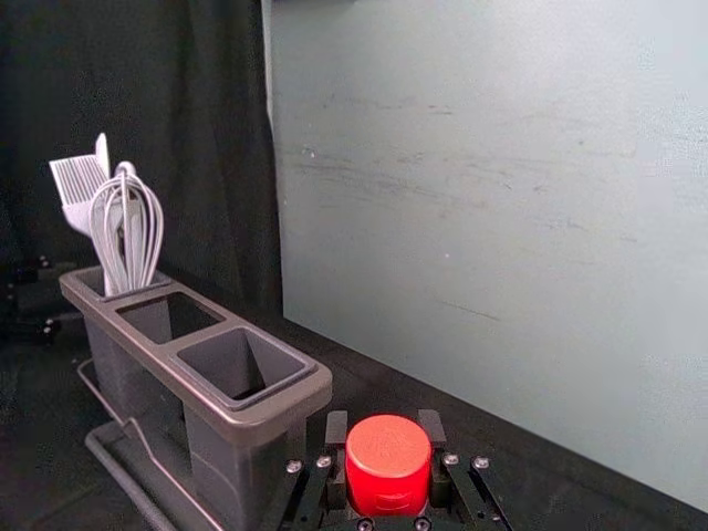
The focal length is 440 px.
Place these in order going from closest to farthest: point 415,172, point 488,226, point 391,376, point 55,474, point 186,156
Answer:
1. point 55,474
2. point 391,376
3. point 488,226
4. point 415,172
5. point 186,156

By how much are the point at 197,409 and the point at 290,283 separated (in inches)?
33.43

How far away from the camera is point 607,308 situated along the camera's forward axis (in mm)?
620

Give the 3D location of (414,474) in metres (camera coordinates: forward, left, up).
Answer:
(0.124, -0.017, -0.060)

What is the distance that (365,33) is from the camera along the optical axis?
2.439 feet

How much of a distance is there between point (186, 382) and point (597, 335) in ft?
2.024

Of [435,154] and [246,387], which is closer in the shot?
[246,387]

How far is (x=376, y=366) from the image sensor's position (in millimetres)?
498

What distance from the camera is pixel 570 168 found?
602 mm

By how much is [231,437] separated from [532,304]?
0.603m

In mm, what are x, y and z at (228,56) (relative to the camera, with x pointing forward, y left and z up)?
(862, 249, 418)

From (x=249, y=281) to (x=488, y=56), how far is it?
687mm

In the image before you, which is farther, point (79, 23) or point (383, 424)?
point (79, 23)

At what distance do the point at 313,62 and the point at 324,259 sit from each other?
1.297 ft

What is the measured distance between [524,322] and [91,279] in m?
0.612

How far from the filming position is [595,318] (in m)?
0.633

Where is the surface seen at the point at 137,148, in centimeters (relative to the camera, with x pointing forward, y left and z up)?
(84.3, 42.0, 22.9)

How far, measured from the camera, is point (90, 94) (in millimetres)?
763

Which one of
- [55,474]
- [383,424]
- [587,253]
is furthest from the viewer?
[587,253]

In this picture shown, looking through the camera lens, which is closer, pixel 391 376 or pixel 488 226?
pixel 391 376

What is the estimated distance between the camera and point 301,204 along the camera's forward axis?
953 millimetres

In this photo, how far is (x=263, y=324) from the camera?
1.919 ft

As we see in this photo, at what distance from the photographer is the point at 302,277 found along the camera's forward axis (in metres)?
1.016
